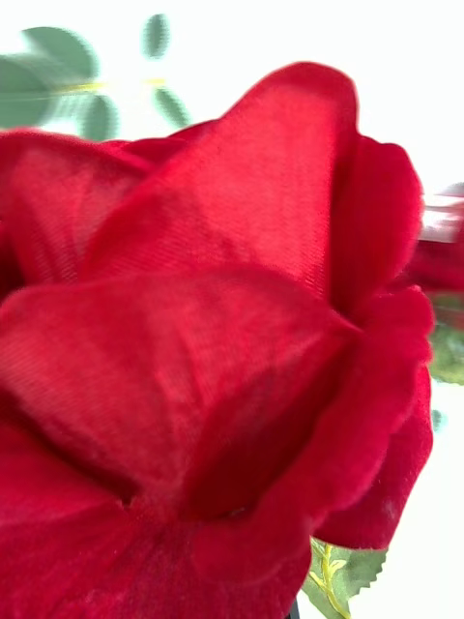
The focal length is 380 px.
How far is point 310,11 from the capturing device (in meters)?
0.28

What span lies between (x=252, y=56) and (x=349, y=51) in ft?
0.26

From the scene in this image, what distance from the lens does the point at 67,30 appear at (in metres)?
0.24

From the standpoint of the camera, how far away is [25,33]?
0.766ft

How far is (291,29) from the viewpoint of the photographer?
27.8cm

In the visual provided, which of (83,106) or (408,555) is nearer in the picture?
(83,106)

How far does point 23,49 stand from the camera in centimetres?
23.3

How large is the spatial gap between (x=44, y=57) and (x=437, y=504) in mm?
476

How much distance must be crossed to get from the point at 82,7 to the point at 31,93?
0.07 metres

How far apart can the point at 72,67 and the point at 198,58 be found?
85 millimetres

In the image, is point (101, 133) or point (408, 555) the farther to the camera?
point (408, 555)

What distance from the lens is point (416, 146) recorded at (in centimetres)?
31.4

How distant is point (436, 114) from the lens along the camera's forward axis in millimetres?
317

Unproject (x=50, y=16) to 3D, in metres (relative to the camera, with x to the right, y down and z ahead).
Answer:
(-0.112, -0.186, 0.238)

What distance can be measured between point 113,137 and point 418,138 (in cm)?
24.5

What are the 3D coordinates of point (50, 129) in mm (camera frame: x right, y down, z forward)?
(-115, -118, 245)

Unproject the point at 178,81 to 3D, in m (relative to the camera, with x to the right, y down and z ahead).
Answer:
(-0.034, -0.159, 0.261)

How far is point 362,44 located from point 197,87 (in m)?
0.14

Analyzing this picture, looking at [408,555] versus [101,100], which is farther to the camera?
[408,555]

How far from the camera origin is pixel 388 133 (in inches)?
12.10

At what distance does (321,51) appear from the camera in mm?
286
